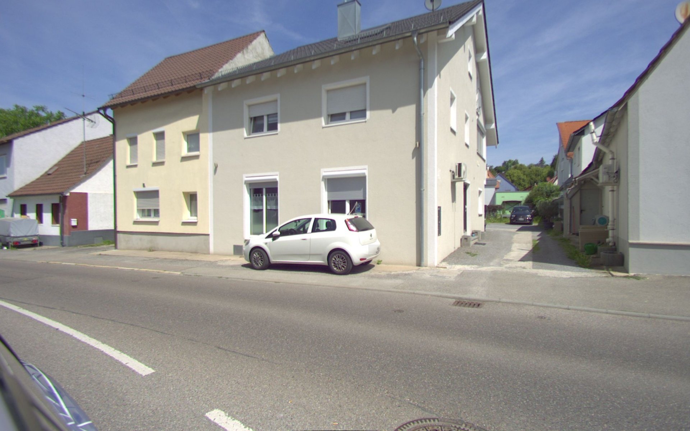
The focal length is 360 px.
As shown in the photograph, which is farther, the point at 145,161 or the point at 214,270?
the point at 145,161

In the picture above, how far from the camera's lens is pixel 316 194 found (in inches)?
443

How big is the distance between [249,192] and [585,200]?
14.6 meters

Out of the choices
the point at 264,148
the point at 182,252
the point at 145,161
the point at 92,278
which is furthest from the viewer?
the point at 145,161

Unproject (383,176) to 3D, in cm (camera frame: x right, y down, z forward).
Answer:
(124, -105, 1022)

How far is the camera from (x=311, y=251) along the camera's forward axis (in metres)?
9.13

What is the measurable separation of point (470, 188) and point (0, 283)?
15.0 meters

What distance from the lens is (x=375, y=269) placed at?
9.36m

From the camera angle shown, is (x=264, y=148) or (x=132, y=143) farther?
(x=132, y=143)

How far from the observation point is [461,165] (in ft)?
36.4

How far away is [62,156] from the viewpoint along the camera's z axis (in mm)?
23950

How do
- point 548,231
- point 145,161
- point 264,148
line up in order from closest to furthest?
point 264,148, point 145,161, point 548,231

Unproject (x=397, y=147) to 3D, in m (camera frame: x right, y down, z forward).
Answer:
(1.61, -1.81, 10.02)

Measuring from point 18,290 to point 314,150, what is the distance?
7804mm

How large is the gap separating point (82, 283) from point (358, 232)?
6338 millimetres

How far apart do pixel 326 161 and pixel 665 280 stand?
27.5 feet

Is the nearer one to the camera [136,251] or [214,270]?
[214,270]

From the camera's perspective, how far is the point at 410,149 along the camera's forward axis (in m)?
9.83

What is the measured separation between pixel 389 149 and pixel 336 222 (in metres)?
2.51

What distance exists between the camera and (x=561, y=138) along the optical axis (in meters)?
39.2

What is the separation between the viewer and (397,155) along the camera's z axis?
999 cm

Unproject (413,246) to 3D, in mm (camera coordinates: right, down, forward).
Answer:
(2028, 867, 9818)

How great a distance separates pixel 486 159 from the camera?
19.9 metres
